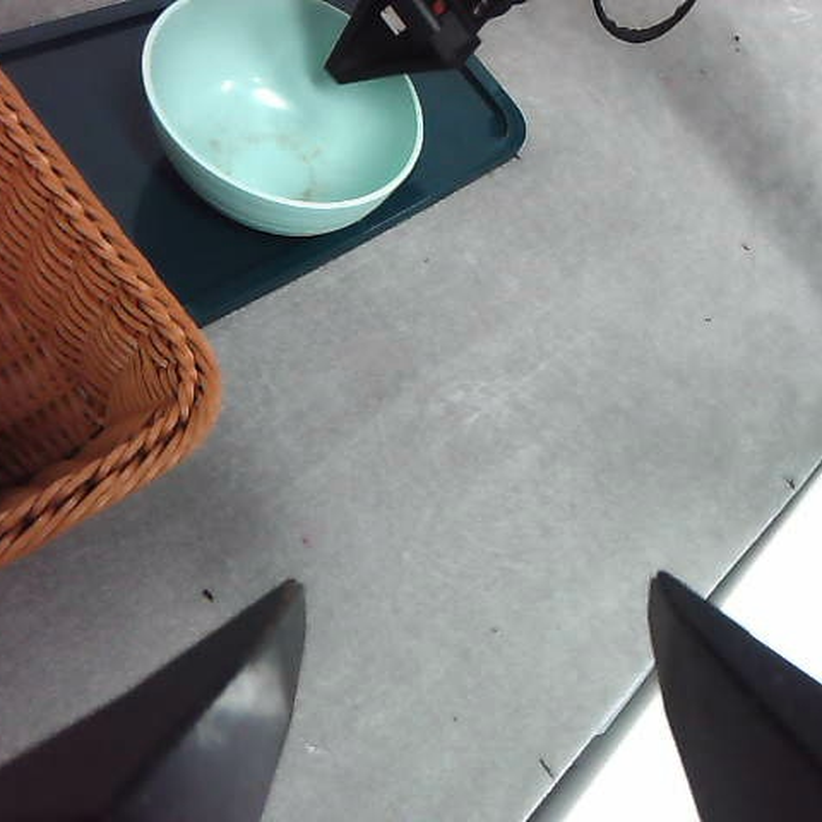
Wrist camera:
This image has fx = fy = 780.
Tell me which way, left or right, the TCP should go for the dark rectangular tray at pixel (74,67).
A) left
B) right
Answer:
A
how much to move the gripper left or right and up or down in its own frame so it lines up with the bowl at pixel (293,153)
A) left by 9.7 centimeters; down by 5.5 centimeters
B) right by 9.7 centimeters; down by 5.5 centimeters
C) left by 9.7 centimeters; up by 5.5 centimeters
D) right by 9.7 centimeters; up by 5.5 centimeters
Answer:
C
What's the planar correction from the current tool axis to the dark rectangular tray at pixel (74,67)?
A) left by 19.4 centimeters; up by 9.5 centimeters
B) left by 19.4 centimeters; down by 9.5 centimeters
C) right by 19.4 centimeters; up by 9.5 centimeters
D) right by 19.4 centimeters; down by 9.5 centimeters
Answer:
A
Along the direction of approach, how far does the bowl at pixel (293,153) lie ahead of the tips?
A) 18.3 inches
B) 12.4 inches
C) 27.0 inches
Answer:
B
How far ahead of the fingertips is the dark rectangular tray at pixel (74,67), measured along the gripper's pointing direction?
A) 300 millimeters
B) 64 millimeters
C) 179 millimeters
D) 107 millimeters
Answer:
A
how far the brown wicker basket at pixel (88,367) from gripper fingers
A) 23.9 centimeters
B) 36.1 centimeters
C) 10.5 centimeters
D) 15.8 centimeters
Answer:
A
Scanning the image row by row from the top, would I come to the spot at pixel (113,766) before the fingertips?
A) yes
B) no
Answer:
B
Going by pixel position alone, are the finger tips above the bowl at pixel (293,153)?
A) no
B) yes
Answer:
A
